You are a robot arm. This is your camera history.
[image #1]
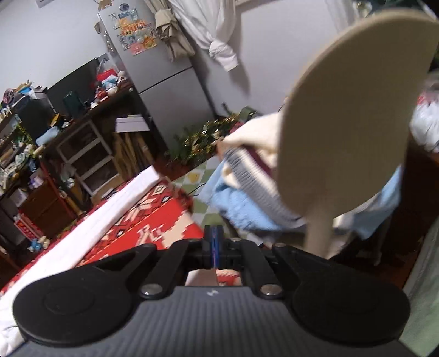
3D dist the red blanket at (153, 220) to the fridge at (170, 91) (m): 1.26
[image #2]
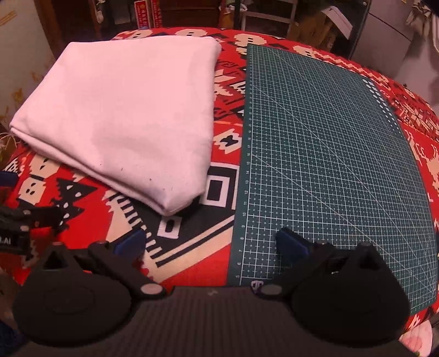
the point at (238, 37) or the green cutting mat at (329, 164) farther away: point at (238, 37)
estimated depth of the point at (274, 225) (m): 0.17
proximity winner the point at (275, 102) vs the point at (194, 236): point at (194, 236)
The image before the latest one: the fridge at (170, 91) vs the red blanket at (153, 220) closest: red blanket
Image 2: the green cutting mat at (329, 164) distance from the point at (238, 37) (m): 0.35
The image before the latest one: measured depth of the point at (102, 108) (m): 1.27
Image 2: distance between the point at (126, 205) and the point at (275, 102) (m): 0.22
